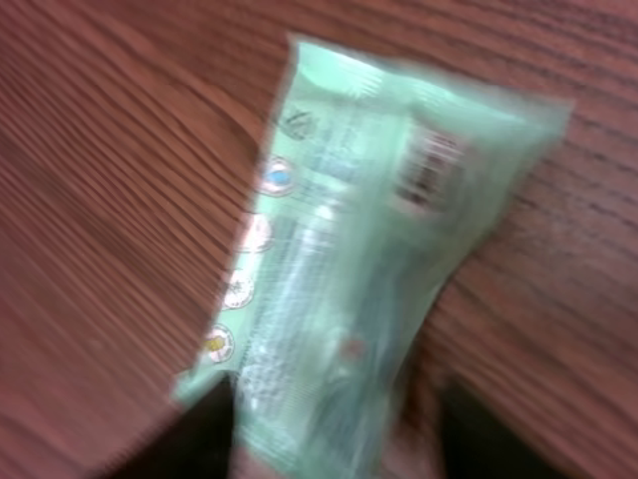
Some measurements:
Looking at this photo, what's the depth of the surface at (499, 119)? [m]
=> 0.135 m.
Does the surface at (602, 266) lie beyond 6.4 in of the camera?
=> No.
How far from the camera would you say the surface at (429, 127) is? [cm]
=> 12.8 cm.
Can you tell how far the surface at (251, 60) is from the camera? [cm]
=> 16.6 cm.
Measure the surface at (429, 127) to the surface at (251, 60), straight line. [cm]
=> 7.8 cm.
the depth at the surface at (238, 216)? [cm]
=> 16.7 cm.
